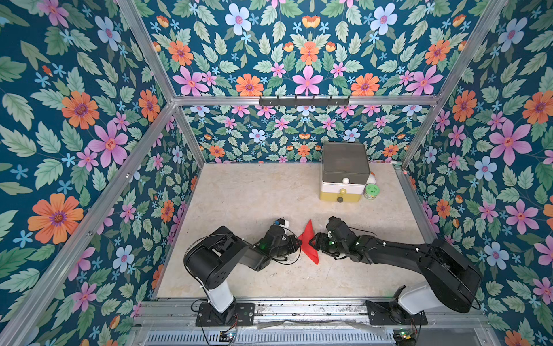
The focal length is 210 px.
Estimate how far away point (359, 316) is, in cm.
75.5
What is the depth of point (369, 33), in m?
0.761
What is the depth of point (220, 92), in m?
0.929
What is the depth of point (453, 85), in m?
0.878
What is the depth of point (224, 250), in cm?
54.3
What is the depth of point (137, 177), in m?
0.774
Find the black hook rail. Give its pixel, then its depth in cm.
(278, 101), 94.6 cm
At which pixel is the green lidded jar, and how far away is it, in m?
(371, 191), 1.045 m
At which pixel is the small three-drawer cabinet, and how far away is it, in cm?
(345, 170), 91.8 cm
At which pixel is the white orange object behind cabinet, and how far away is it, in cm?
(372, 179), 109.5 cm
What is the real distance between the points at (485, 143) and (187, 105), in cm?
121.5
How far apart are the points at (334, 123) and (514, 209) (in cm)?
73.8
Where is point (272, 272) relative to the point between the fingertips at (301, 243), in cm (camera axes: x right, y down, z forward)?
-11.8, 9.7, -7.3
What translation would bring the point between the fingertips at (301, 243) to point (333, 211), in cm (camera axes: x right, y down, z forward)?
15.9, -12.3, 10.5
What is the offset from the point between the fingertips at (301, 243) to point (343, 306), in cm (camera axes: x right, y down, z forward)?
14.7, 19.0, -14.9
